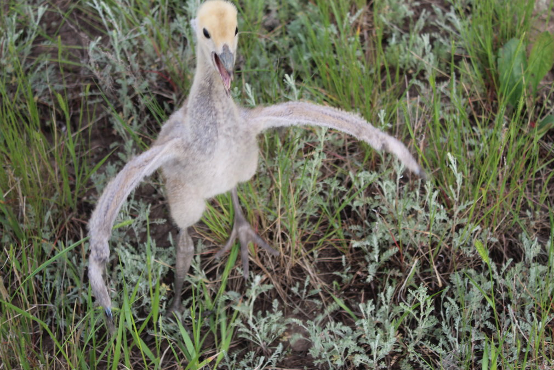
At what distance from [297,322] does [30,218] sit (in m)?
1.44

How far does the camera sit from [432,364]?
2564 mm

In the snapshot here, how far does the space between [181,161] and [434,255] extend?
1.25 meters

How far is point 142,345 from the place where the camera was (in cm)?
240

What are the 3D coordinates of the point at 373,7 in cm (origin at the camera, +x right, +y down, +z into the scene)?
(59, -109, 368)

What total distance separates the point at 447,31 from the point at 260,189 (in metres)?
1.53

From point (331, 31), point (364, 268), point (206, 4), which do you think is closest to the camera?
point (206, 4)

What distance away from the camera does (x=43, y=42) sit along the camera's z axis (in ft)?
12.4

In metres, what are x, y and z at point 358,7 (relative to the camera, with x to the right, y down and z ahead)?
(0.50, -1.08, 3.66)

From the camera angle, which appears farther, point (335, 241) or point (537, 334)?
point (335, 241)

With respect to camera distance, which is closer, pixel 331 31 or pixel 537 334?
pixel 537 334

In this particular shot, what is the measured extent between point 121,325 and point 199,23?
1.20 metres

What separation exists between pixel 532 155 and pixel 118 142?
7.21ft

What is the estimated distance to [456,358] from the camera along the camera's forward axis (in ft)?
8.14

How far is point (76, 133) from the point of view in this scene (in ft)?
10.5

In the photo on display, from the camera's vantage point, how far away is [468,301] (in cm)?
265

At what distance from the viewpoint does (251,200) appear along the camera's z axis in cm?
309

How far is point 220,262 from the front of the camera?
304 centimetres

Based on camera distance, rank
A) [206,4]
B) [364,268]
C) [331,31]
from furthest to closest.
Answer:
[331,31] → [364,268] → [206,4]

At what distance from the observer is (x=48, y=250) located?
292 cm

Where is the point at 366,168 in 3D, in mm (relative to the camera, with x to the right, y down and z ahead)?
(477, -89, 3189)

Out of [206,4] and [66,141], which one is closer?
[206,4]

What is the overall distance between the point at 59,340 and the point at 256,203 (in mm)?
1118
